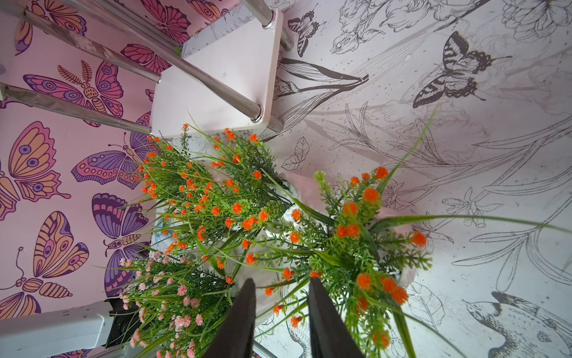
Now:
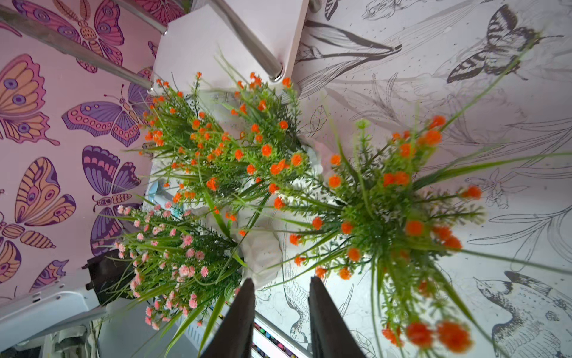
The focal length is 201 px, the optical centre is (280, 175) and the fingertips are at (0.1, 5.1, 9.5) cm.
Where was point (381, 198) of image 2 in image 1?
[342, 246]
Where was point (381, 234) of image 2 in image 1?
[347, 279]
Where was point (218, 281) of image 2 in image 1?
[212, 327]
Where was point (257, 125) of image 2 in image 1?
[233, 178]
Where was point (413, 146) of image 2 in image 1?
[358, 203]
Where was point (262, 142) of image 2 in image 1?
[239, 193]
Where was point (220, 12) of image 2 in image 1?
[193, 77]
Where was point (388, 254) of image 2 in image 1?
[353, 300]
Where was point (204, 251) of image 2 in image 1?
[199, 298]
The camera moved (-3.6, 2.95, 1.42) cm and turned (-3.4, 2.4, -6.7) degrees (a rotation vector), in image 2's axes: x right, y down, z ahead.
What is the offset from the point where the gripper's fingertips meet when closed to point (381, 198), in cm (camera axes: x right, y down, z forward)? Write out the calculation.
In image 1: (342, 246)
Lens distortion: small
Corrected for the turn = (342, 246) rotated by (3.4, -2.4, 6.7) degrees = (324, 238)
Parallax in x = 324 − 381 = -57 px
Pixels from centre = 324 − 280 = 44 px
Depth = (focal length × move right − pixels from centre × move ahead) / parallax = (201 × (-3.6) − 44 × 1.42) / (-57) = (-723.6 − 62.48) / (-57) = -786.08 / (-57) = 13.8 cm
Right of the camera ≈ 7.0 cm
Down from the camera ≈ 1.4 cm
From the fingertips = (right, down, depth) − fingertips = (7.0, 1.4, 13.8) − (0.1, 5.1, 9.5) = (6.9, -3.7, 4.3) cm
Would the fingertips close on that exact spot? no
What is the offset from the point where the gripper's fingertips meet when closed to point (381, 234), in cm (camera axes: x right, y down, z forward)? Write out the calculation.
In image 1: (347, 279)
Lens distortion: small
Corrected for the turn = (347, 279) rotated by (3.4, -2.4, 6.7) degrees = (325, 270)
Parallax in x = 325 − 381 = -56 px
Pixels from centre = 325 − 280 = 45 px
Depth = (focal length × move right − pixels from centre × move ahead) / parallax = (201 × (-3.6) − 45 × 1.42) / (-56) = (-723.6 − 63.9) / (-56) = -787.5 / (-56) = 14.1 cm
Right of the camera ≈ 7.1 cm
Down from the camera ≈ 3.9 cm
From the fingertips = (right, down, depth) − fingertips = (7.1, 3.9, 14.1) − (0.1, 5.1, 9.5) = (7.0, -1.2, 4.6) cm
Would the fingertips close on that exact spot? no
